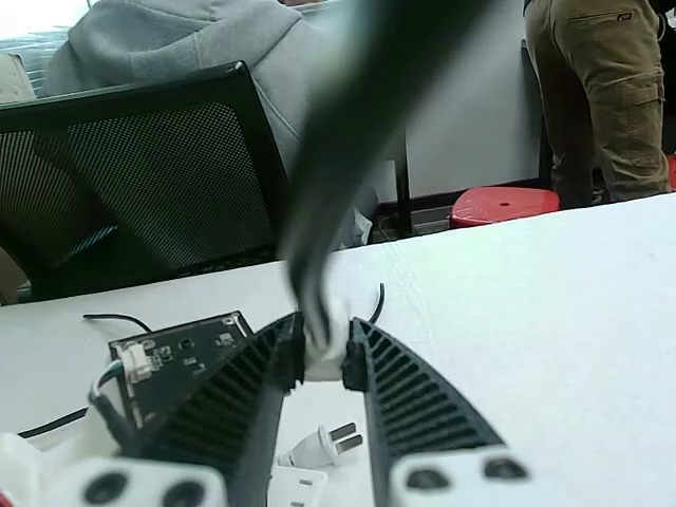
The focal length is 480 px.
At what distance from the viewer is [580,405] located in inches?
10.77

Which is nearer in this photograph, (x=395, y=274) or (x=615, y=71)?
(x=395, y=274)

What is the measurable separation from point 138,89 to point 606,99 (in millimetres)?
919

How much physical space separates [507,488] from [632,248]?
0.403 metres

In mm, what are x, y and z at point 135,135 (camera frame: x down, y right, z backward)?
(-122, -215, -527)

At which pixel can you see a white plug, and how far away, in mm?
[324,344], 125 mm

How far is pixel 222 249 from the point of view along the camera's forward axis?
0.655 metres

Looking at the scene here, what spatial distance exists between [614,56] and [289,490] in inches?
41.02

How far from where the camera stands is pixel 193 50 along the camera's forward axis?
561mm

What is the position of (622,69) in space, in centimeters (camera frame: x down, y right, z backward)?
(-35.2, 57.3, -95.0)

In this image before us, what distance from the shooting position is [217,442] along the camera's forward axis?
8.5cm

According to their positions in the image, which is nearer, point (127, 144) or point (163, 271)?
point (127, 144)

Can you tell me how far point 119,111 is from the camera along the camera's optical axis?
50.6 centimetres

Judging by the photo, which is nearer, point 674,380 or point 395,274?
point 674,380

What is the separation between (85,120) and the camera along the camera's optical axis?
0.510 metres

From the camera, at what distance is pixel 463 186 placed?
1.785 metres

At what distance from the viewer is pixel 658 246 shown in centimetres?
39.9

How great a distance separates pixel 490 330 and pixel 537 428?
8.7 cm
